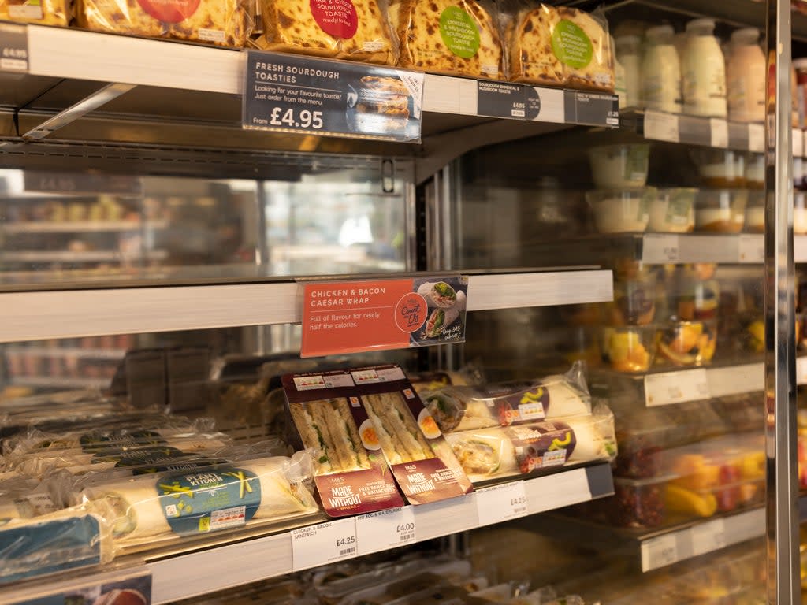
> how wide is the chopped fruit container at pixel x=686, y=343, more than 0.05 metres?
yes
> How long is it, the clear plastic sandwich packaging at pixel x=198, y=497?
0.24 metres
